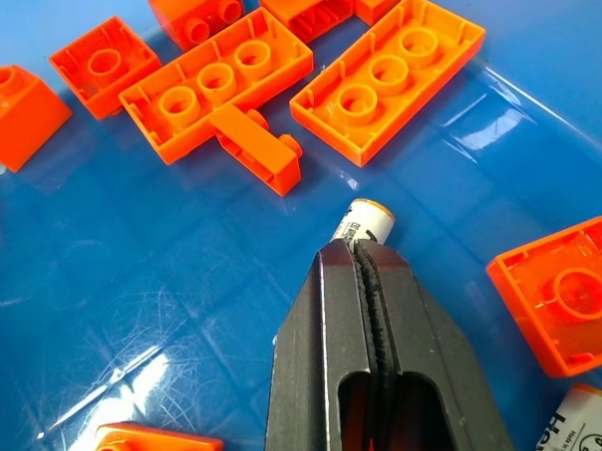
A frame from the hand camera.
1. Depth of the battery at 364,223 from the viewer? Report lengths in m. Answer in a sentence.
The battery at 364,223 lies at roughly 0.12 metres from the camera.
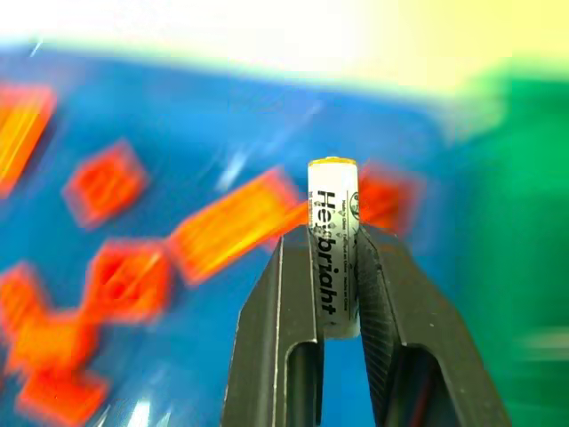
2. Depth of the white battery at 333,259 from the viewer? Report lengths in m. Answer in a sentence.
The white battery at 333,259 lies at roughly 0.09 metres from the camera.
